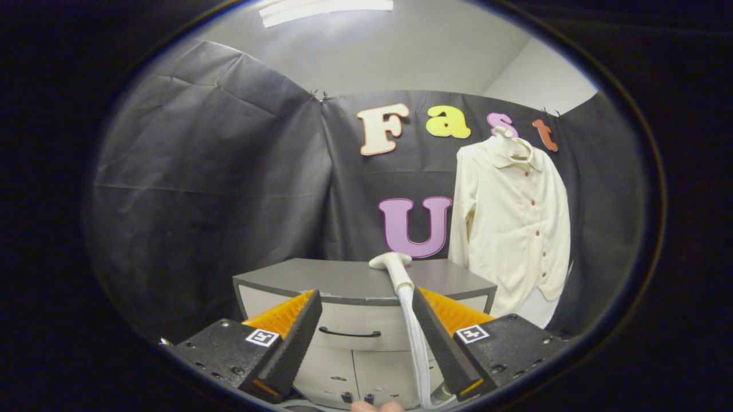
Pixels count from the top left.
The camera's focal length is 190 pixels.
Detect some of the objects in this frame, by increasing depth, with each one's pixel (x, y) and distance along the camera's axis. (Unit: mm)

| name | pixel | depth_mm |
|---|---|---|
| cream button-up shirt | [510, 221] | 384 |
| purple letter s | [495, 119] | 764 |
| purple letter U | [395, 211] | 794 |
| yellow letter a | [445, 121] | 797 |

